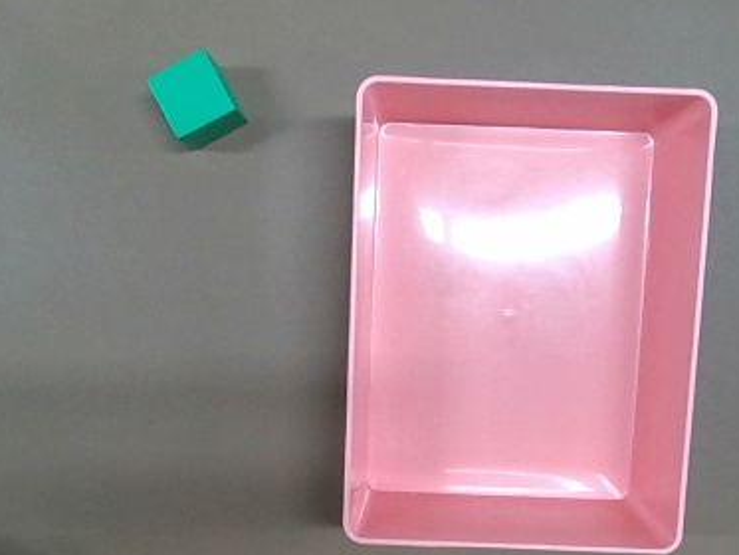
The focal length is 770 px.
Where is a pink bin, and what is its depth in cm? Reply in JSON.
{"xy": [522, 316], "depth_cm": 62.1}
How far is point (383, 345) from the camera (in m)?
0.626
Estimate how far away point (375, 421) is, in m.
0.635
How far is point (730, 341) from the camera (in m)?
0.621
